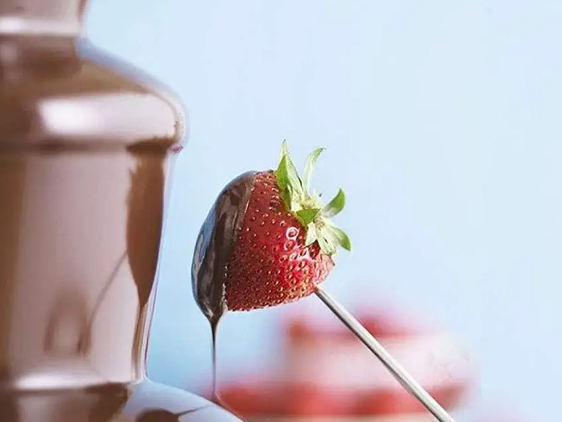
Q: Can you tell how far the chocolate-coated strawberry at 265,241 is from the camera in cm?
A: Along the camera's viewing axis, the chocolate-coated strawberry at 265,241 is 50.6 cm out.
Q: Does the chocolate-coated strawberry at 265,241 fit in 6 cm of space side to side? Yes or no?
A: Yes.
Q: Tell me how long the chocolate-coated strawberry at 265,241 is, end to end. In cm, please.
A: The estimated length of the chocolate-coated strawberry at 265,241 is 5.0 cm.
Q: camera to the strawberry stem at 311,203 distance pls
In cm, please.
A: The z-distance from the camera to the strawberry stem at 311,203 is 51.1 cm.
